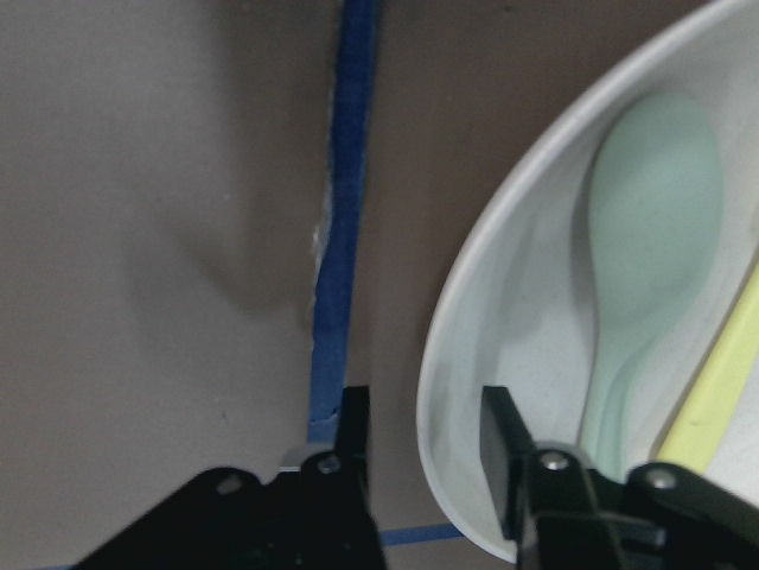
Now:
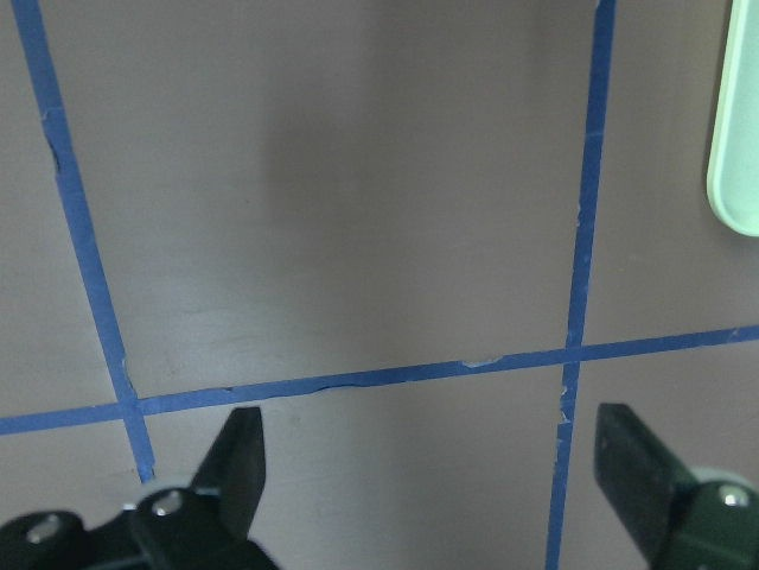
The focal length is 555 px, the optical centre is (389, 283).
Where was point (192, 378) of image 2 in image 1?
out of view
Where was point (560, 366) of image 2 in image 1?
out of view
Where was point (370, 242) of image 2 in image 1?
out of view
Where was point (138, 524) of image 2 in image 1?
on the gripper
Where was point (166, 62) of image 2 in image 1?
out of view
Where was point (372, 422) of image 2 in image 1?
out of view
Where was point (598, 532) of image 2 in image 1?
out of view
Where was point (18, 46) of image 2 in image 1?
out of view
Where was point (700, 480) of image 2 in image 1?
on the gripper
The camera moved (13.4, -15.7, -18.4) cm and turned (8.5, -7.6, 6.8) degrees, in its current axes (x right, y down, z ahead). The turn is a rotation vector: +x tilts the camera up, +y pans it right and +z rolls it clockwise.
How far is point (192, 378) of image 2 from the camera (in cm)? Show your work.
Match in image 1: out of view, so can't triangulate
Estimated depth ≈ 28.1 cm
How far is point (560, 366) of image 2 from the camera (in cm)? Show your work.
Match in image 1: out of view, so can't triangulate
Estimated depth ≈ 31.3 cm
